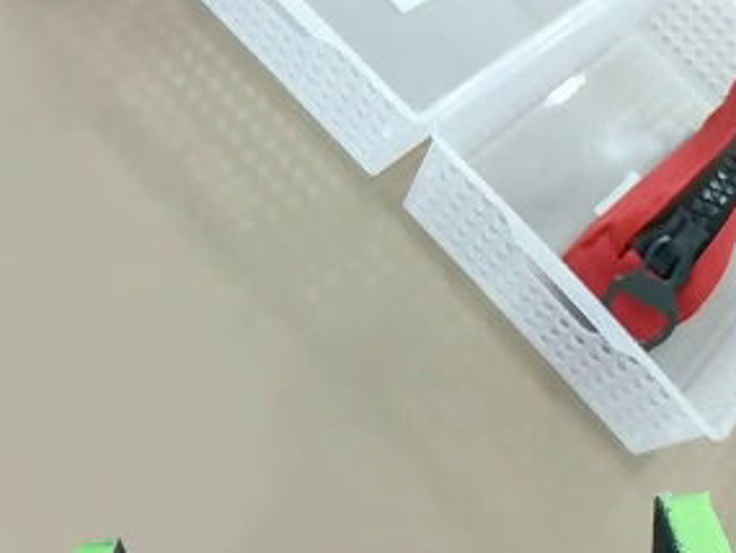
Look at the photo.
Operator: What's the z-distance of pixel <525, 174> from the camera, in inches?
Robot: 22.0
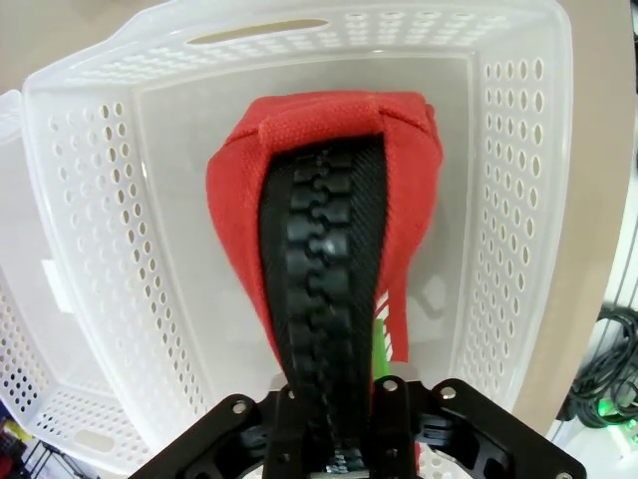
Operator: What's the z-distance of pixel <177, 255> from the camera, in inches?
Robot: 8.6
